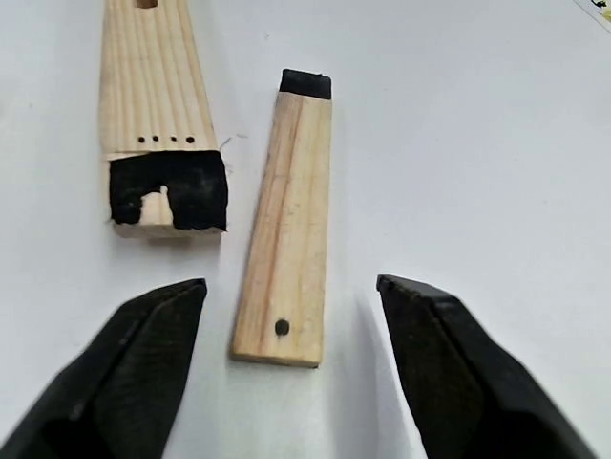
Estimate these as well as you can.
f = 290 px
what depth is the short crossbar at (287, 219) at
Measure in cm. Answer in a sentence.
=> Looking through the camera, the short crossbar at (287, 219) is about 10.9 centimeters away.
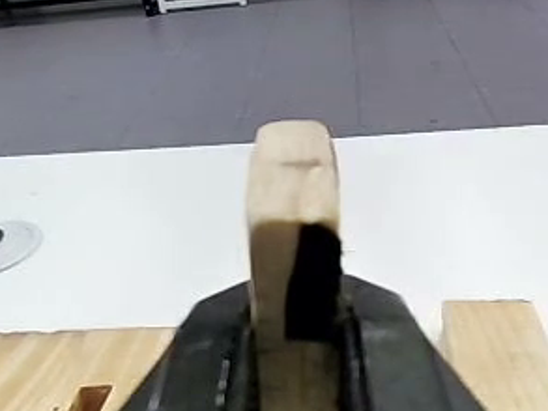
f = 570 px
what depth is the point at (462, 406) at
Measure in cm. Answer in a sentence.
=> Looking through the camera, the point at (462, 406) is about 6.2 centimeters away.
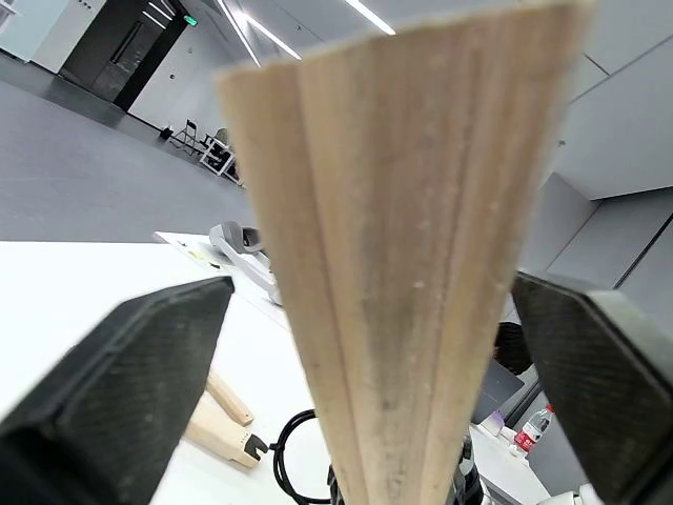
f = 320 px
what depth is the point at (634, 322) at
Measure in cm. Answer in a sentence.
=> Looking through the camera, the point at (634, 322) is about 6.0 centimeters away.
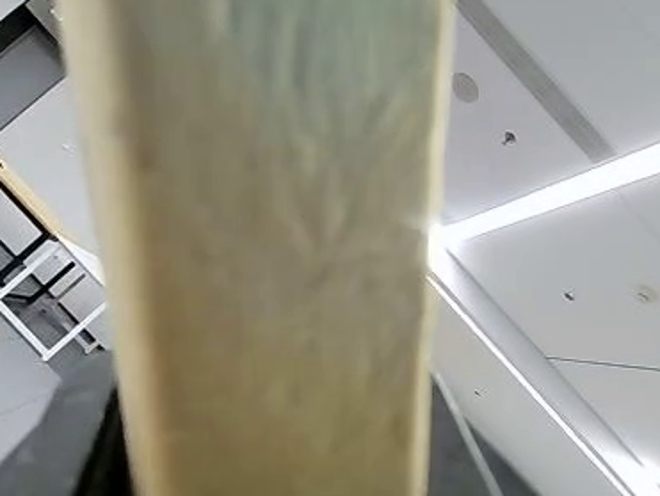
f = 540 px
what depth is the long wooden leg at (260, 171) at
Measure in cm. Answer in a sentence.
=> Looking through the camera, the long wooden leg at (260, 171) is about 4.9 centimeters away.
